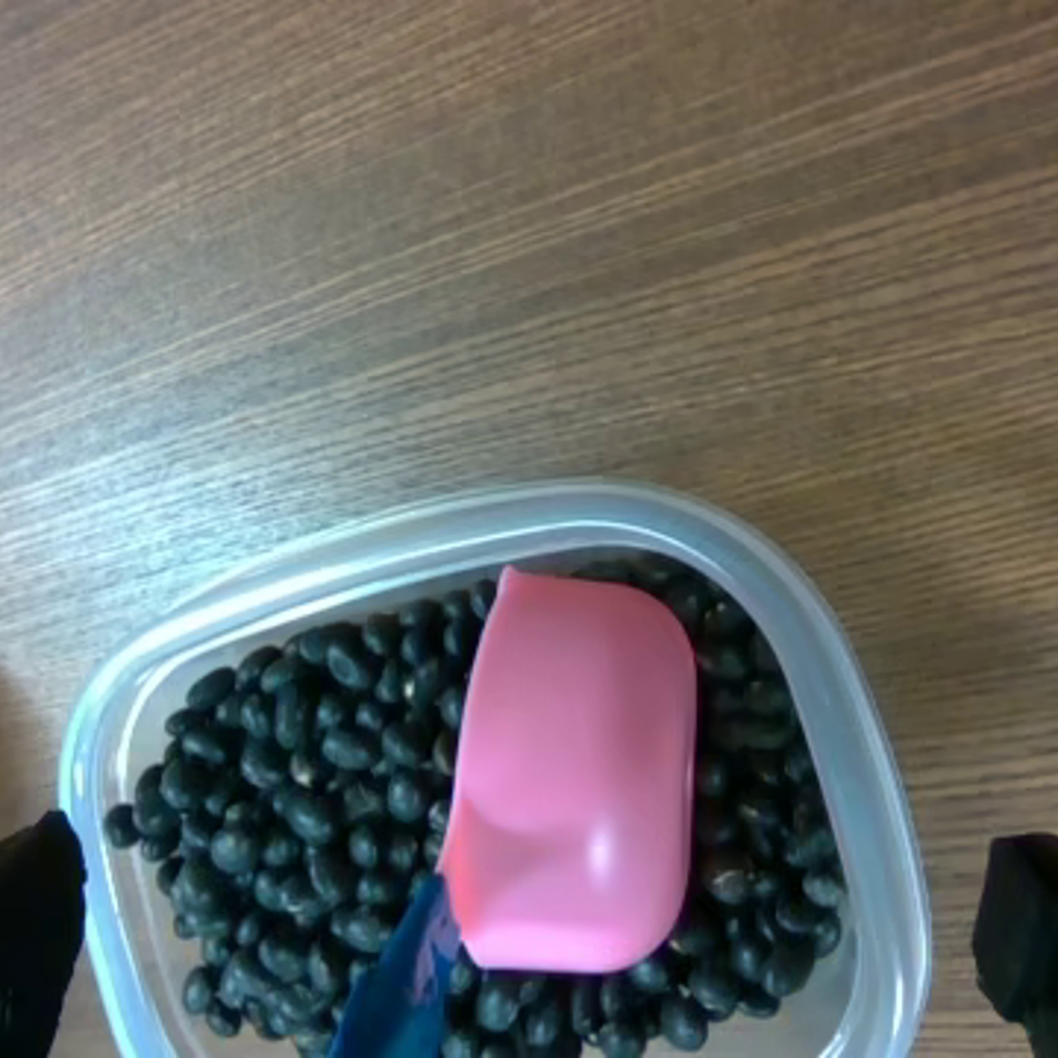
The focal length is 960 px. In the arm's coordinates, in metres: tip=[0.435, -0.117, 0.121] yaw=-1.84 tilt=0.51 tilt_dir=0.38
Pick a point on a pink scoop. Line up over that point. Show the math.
Pink scoop: at (571, 797)
Spot straight below the gripper: (688, 710)
Gap right in the image: about -0.015 m
Gap up in the image: about -0.012 m
Image right, in the arm's axes = (cos(yaw), sin(yaw)) = (cos(-1.84), sin(-1.84)) = (-0.266, -0.964)
Image up, in the arm's axes = (-sin(yaw), cos(yaw)) = (0.964, -0.266)
Move = gap right * image right + gap up * image up = -0.015 * (-0.266, -0.964) + (-0.012) * (0.964, -0.266) = (-0.008, 0.018) m
Goal = tip + move = (0.435, -0.117) + (-0.008, 0.018) = (0.427, -0.099) m
Length of the move = sqrt((-0.008)^2 + 0.018^2) = 0.01970 m
Lined up to begin with (within 0.02 m)? 0.01970 < 0.02, so yes
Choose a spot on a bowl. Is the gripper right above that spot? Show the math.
Bowl: at (545, 527)
Spot straight below the gripper: (688, 710)
Gap right in the image: about -0.021 m
Gap up in the image: about 0.032 m
Image right, in the arm's axes = (cos(yaw), sin(yaw)) = (cos(-1.84), sin(-1.84)) = (-0.266, -0.964)
Image up, in the arm's axes = (-sin(yaw), cos(yaw)) = (0.964, -0.266)
Move = gap right * image right + gap up * image up = -0.021 * (-0.266, -0.964) + 0.032 * (0.964, -0.266) = (0.036, 0.012) m
Goal = tip + move = (0.435, -0.117) + (0.036, 0.012) = (0.471, -0.105) m
Length of the move = sqrt(0.036^2 + 0.012^2) = 0.038 m
Lined up (within 0.02 m)? 0.038 >= 0.02, so no
